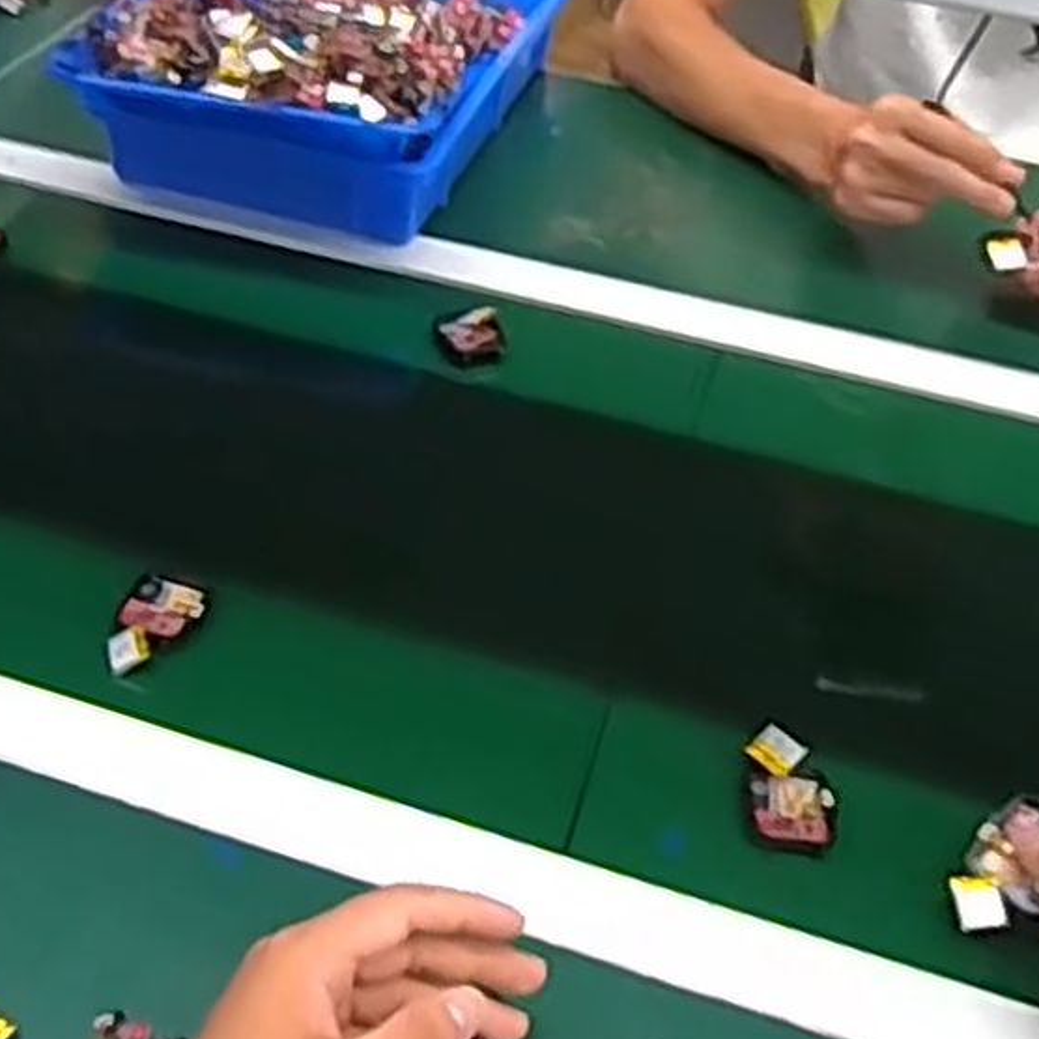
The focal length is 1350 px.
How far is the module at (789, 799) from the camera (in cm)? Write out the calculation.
Edge pixels: (774, 723), (774, 850)
True size ≈ 5.5 cm
Size in pixels = 850 - 723 = 127 px
Depth = focal length * true size / size in pixels = 1350 * 5.5 / 127 = 58.5 cm
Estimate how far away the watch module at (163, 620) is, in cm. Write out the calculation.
Edge pixels: (107, 659), (209, 591)
True size ≈ 5.9 cm
Size in pixels = sqrt((209 - 107)^2 + (659 - 591)^2) = 123 px
Depth = focal length * true size / size in pixels = 1350 * 5.9 / 123 = 64.8 cm
